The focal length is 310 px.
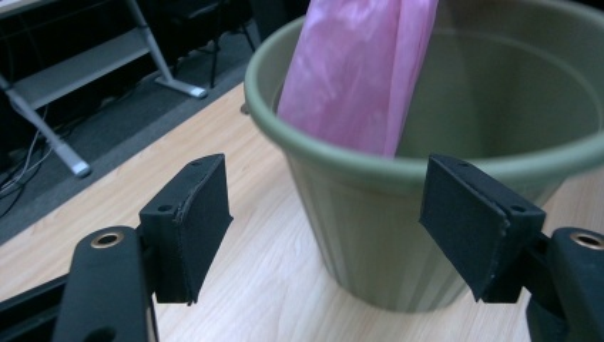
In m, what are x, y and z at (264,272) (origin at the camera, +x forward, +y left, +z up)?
(0.312, 0.038, -0.102)

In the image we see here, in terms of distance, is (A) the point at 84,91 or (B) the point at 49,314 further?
(A) the point at 84,91

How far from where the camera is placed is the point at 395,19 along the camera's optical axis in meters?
0.185

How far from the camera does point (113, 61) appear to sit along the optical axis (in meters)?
1.780

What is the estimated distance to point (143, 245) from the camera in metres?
0.073

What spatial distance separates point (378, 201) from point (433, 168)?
2.48 inches

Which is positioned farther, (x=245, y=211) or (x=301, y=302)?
(x=245, y=211)

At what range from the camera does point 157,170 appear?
45.1 cm

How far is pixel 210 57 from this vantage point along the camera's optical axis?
2.269m

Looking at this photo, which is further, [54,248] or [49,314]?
[54,248]

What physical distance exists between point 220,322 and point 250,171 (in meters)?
0.195

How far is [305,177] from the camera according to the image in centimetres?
18.0

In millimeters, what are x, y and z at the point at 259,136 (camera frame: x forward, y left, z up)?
(474, 64, 54)

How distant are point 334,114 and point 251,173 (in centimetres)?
23.5

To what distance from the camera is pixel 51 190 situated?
57.64 inches

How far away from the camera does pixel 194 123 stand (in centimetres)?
52.6

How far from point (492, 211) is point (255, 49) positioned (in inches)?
92.58
